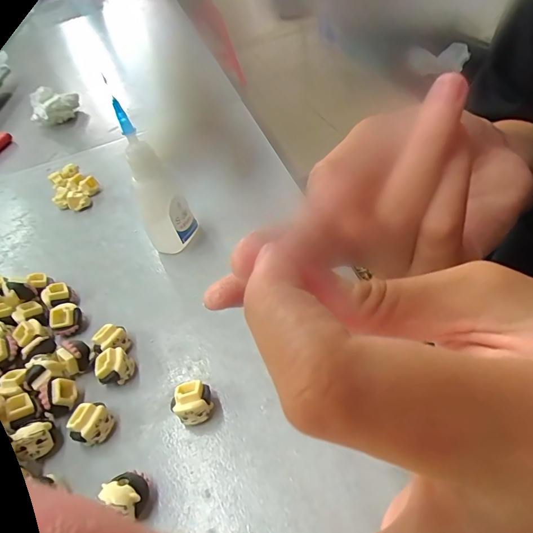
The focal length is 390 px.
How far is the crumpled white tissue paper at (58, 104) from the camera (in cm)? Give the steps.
Edges: (31, 105), (80, 105)
Actual size ≈ 5.8 cm
Size in the image = 80 − 31 = 49 px
Depth = focal length × actual size ÷ size in the image = 390 × 5.8 ÷ 49 = 46.2 cm
